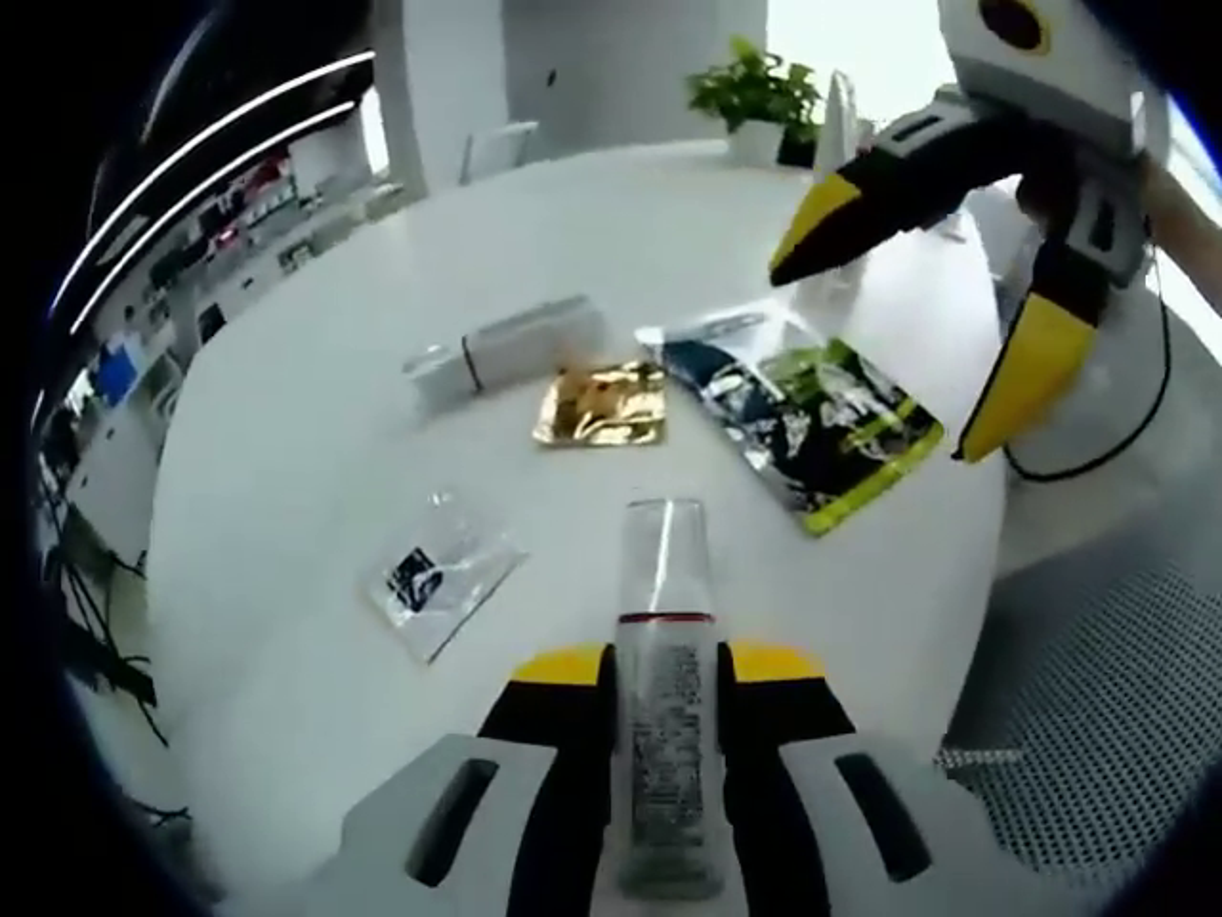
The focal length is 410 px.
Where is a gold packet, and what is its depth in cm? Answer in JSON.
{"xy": [608, 405], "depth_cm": 20.3}
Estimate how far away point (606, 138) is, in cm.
214.7
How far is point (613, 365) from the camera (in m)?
0.224
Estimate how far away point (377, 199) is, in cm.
152.2
